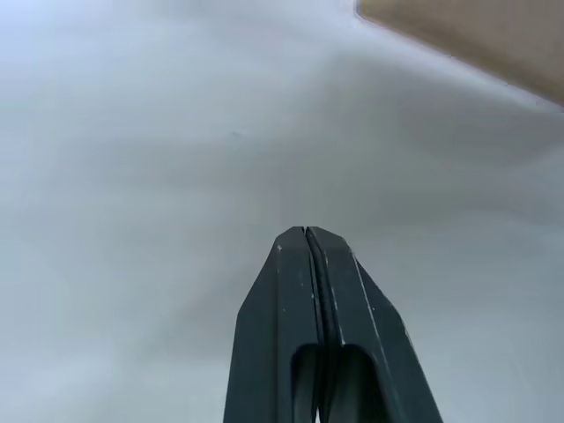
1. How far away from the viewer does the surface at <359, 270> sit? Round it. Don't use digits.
Three inches.
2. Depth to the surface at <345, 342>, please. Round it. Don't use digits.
Two inches.
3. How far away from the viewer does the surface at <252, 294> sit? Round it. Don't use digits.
Three inches.
